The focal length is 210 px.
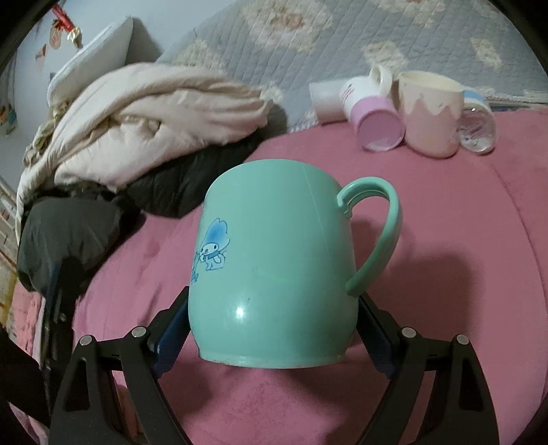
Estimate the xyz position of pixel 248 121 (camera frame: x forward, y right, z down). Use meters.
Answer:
(0.332, -0.044, -0.192)

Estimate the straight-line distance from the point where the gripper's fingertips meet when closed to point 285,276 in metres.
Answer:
0.061

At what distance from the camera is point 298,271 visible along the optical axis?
2.88 inches

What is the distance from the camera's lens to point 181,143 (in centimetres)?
29.5

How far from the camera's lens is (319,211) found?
0.087 meters

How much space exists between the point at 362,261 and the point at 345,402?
0.373 ft

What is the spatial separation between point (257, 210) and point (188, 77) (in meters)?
0.341

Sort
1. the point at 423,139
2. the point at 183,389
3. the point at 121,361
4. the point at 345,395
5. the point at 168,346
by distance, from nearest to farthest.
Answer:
1. the point at 121,361
2. the point at 168,346
3. the point at 345,395
4. the point at 183,389
5. the point at 423,139

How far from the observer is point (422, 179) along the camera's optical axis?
0.181 meters

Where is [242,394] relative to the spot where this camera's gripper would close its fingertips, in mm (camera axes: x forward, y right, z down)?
(4, -27, 98)

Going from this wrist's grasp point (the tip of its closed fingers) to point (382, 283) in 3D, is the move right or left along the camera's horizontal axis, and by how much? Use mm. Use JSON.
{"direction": "right", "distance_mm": 83}

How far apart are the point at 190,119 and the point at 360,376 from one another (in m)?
0.383

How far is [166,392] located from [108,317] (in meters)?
0.198

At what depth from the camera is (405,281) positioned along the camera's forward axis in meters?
0.137

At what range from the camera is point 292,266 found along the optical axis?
0.242ft

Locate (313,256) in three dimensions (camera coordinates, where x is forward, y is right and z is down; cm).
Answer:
(7.7, 1.5, 0.9)

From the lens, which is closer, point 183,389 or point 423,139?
point 183,389

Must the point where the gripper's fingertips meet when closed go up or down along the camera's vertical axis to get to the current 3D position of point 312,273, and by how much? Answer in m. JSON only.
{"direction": "up", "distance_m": 0.021}

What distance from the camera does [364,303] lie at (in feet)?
0.298

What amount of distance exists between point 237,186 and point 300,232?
36 millimetres

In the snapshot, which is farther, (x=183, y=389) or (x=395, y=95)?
(x=395, y=95)

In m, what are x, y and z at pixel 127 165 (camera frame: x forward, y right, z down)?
(0.263, -0.231, -0.103)

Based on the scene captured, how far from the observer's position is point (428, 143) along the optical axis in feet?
0.582

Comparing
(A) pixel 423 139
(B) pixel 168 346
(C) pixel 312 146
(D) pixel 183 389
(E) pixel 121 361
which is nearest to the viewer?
(E) pixel 121 361

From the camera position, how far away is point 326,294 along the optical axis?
0.073m

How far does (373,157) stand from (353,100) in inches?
3.09

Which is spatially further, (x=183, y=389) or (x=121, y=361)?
(x=183, y=389)
